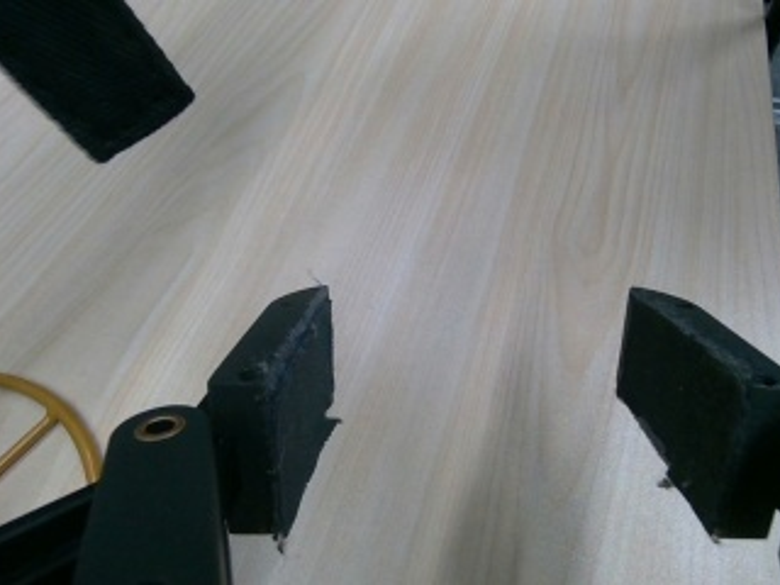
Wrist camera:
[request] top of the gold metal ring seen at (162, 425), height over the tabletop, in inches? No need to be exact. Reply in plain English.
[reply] It reaches 3 inches.
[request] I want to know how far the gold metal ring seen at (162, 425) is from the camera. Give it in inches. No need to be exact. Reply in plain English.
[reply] Roughly 3 inches.
